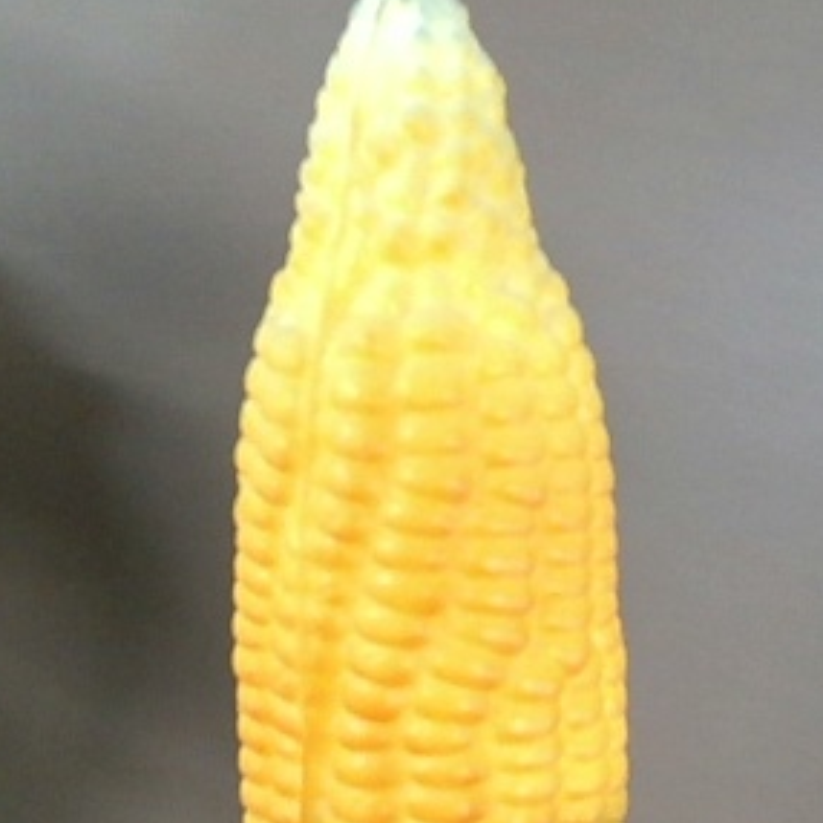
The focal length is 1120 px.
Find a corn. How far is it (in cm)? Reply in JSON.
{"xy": [430, 640], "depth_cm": 11.2}
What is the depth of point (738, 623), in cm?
34.5
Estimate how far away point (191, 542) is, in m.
0.347
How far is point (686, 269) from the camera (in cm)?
32.5
